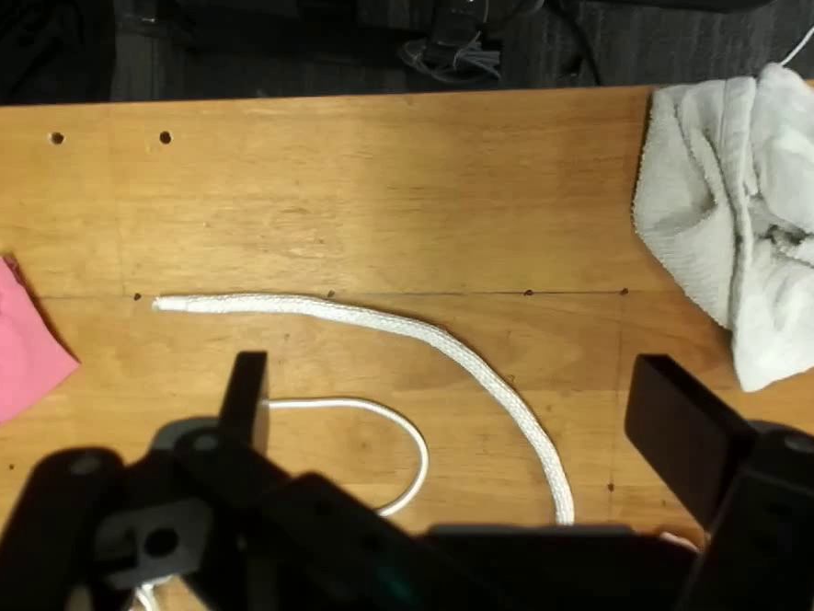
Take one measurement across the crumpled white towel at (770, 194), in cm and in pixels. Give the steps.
Actual span: about 21.1 cm
Edges: (770, 64), (770, 384)
Span in the image = 384 - 64 = 320 px
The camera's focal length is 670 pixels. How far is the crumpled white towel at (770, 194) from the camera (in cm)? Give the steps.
Depth = focal length * actual span / span in the image = 670 * 21.1 / 320 = 44.2 cm
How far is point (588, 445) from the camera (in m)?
0.513
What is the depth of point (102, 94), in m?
1.419
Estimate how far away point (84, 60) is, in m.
1.404
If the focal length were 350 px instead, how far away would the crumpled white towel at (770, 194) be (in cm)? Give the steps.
Depth = focal length * actual span / span in the image = 350 * 21.1 / 320 = 23.1 cm
